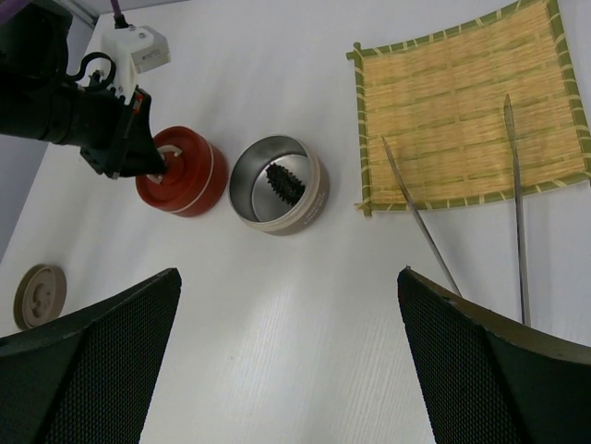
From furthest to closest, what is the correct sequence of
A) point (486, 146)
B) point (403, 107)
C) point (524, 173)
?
point (403, 107) > point (486, 146) > point (524, 173)

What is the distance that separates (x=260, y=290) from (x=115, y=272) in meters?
0.270

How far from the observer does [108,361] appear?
0.091 m

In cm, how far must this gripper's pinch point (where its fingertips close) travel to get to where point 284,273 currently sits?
28.6

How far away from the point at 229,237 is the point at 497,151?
32.7 centimetres

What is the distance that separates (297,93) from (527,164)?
291 mm

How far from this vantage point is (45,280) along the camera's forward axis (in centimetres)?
62.9

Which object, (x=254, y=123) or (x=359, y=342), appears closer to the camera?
(x=359, y=342)

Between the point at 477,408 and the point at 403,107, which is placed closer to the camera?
the point at 477,408

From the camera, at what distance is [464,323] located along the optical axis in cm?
9.2

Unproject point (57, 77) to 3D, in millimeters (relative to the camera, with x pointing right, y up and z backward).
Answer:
(-203, 126, -306)

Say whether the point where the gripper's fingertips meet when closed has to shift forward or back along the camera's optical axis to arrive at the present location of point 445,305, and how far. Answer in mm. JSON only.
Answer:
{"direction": "back", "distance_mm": 46}

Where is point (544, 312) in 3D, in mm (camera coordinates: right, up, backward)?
(216, -76, -311)

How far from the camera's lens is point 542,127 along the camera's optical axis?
342mm

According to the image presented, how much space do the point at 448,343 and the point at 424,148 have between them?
327 mm

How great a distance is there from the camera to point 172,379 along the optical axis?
1.534 feet

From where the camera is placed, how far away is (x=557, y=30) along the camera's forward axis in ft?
1.159

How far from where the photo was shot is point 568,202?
1.061 ft

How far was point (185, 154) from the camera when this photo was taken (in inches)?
18.69

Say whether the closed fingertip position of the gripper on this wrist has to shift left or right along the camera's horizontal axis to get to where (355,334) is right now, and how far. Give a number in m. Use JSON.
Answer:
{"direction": "right", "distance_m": 0.067}

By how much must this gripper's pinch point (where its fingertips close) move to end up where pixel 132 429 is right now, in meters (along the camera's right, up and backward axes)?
(-0.044, -0.040, 0.044)

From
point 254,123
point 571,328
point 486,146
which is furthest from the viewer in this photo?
point 254,123

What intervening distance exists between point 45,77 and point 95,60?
8.2 cm

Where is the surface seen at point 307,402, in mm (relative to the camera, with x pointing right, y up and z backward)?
(13, -188, -382)

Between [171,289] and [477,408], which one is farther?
[171,289]

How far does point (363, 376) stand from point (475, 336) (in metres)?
0.306

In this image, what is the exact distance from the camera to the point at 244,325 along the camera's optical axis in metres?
0.440
